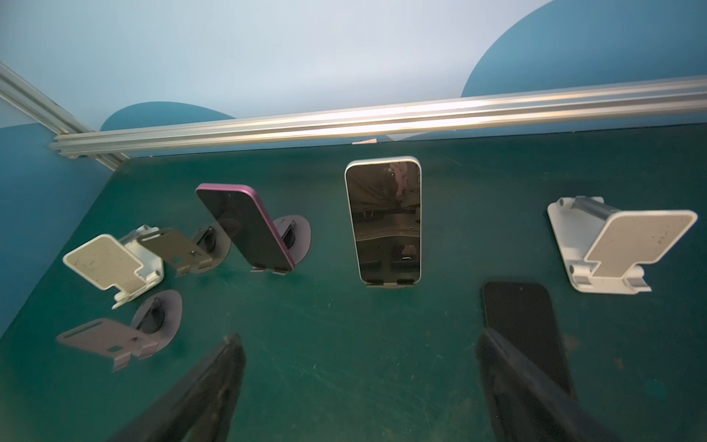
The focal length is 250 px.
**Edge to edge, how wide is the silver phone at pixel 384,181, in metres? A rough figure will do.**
0.07 metres

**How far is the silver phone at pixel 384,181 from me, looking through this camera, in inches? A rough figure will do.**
9 inches

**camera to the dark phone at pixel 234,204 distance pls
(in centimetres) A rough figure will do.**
27 centimetres

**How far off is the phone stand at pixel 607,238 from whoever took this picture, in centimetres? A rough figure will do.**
25 centimetres

